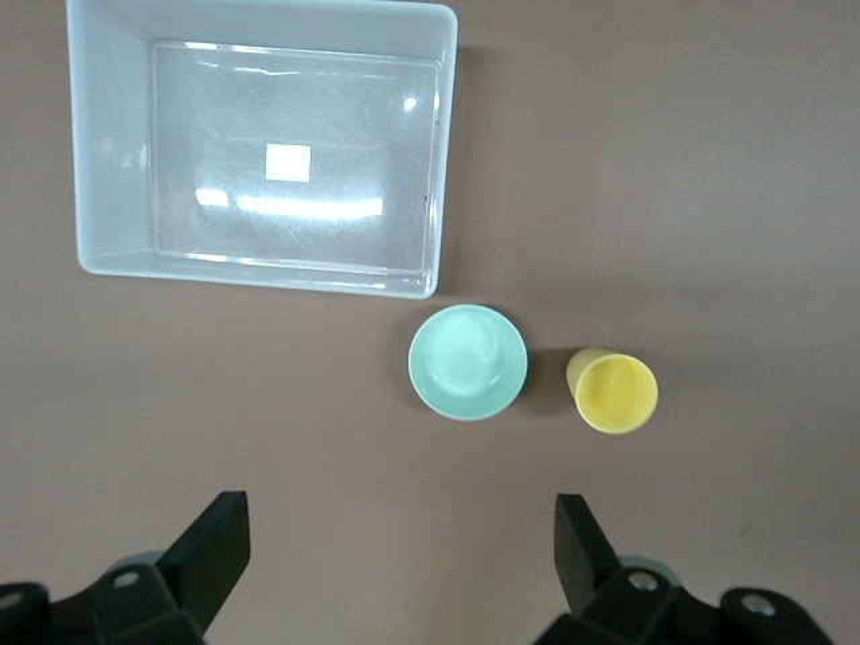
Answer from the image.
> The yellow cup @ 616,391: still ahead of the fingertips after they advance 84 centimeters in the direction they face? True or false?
False
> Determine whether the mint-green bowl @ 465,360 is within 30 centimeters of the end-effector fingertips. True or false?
False
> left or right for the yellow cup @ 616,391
right
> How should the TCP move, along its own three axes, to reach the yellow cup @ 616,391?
20.0 centimeters to the right, 3.7 centimeters down, 37.7 centimeters forward
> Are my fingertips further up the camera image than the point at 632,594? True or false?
True
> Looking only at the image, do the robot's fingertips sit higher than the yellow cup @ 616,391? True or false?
False
